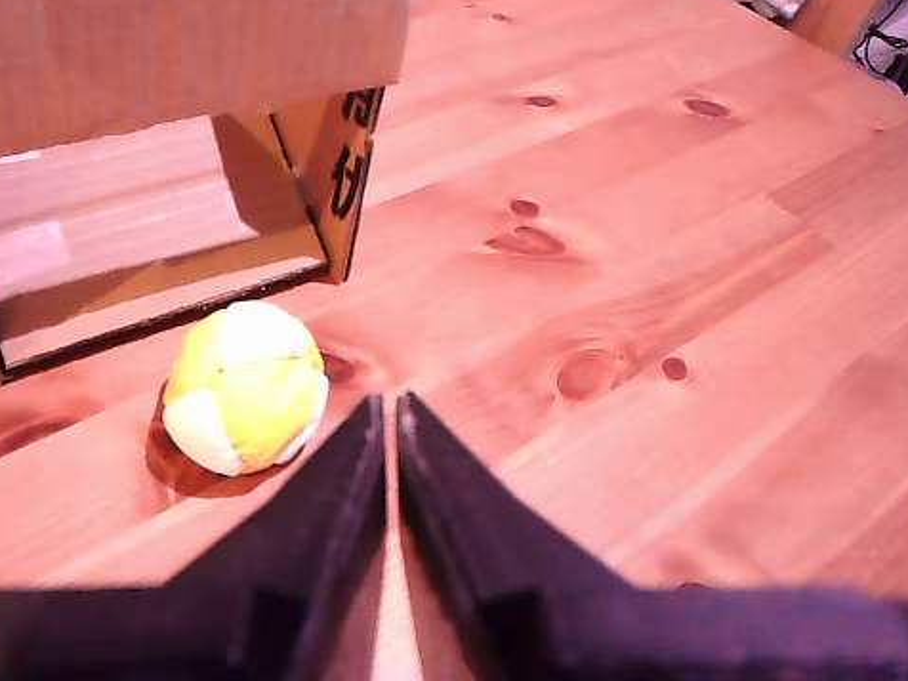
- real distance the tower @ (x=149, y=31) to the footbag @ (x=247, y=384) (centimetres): 11.1
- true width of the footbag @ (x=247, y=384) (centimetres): 5.3
